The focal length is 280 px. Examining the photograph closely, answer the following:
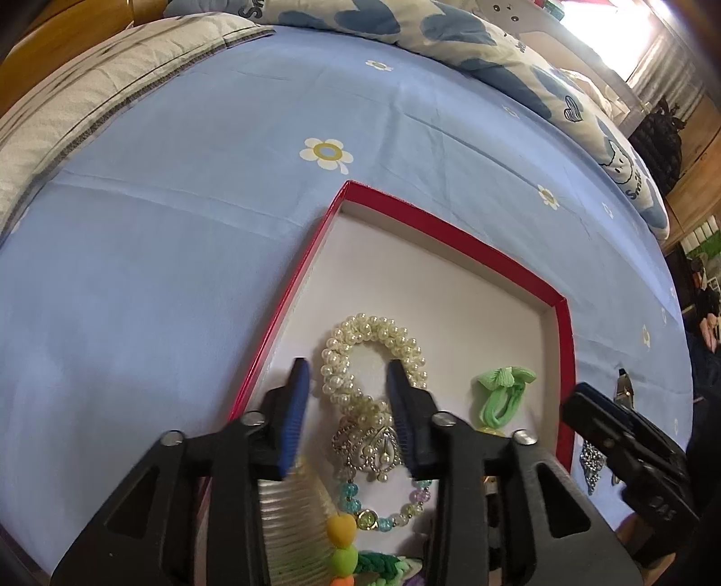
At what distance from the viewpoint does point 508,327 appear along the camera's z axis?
0.19 metres

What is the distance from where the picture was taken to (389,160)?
0.23 metres

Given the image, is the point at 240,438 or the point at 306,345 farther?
the point at 306,345

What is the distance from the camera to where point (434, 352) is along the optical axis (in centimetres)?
16.3

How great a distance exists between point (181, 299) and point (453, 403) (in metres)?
0.17

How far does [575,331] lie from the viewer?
211 mm

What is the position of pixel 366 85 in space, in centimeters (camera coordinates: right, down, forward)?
(2.5, -29.2, 30.3)

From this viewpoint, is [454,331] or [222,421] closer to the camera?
[222,421]

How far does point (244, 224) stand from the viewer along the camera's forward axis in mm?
168

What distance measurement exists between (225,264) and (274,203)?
0.06 meters

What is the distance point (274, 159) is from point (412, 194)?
0.388 feet

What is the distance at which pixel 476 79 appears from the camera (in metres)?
0.49

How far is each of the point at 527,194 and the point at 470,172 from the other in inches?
3.87

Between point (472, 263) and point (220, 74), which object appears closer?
point (472, 263)

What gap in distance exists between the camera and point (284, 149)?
0.21m

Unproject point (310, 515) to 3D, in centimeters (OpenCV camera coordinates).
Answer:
(-1.6, 9.4, 9.2)

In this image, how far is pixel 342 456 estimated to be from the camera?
0.12 m

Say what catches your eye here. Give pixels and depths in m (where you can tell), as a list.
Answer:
- pearl bracelet [361,322]
- beaded bracelet [383,523]
- red-rimmed tray [451,230]: 0.186 m
- silver chain [593,460]
